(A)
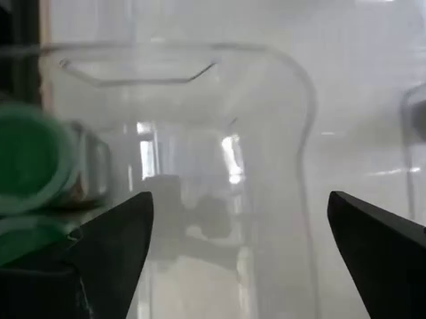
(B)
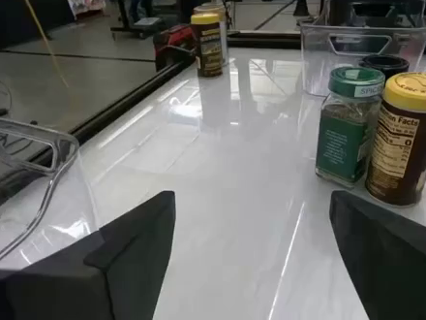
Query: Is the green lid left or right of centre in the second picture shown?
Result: right
